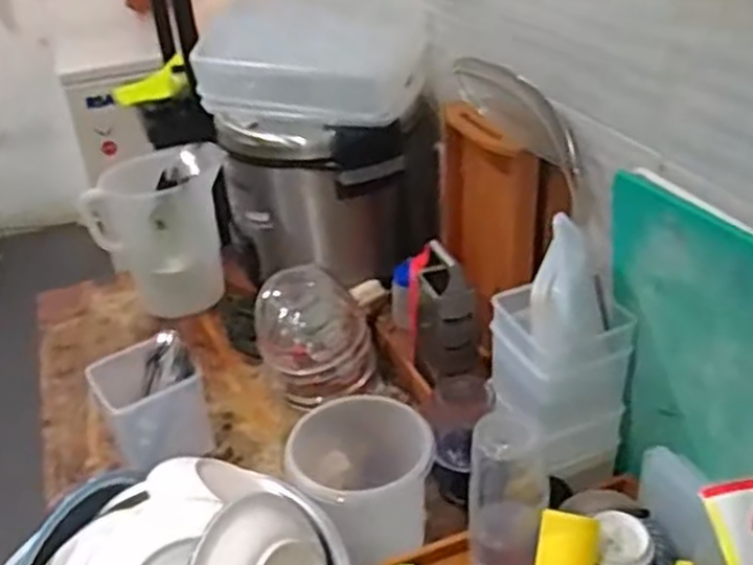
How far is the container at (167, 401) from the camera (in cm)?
118.4
